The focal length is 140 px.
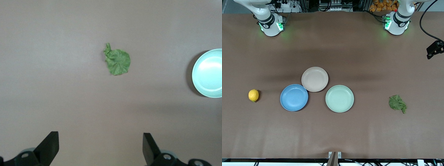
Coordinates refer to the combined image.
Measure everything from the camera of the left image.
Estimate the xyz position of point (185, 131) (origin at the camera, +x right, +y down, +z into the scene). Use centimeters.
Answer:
(33.1, 21.9, 63.5)

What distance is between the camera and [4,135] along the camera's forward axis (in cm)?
66.9

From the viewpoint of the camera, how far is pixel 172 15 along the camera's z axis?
584mm

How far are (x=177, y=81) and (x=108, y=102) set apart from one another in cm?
31.3

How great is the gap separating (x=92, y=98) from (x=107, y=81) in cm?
10.5

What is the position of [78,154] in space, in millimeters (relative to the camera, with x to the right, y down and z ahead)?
(-154, 341, 666)

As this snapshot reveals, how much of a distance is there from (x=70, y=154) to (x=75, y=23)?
0.600 meters

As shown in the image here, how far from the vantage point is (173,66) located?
0.606 m

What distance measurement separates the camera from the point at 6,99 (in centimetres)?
64.8

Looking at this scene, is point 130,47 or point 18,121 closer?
point 130,47

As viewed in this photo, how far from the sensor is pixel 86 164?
26.37 inches

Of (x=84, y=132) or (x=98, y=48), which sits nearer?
(x=98, y=48)

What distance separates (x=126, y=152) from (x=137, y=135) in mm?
97

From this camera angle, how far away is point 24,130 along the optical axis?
663mm

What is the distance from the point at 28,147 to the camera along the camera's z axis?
67.2cm

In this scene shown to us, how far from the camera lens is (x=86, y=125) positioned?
2.128ft

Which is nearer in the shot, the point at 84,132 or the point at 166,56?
the point at 166,56
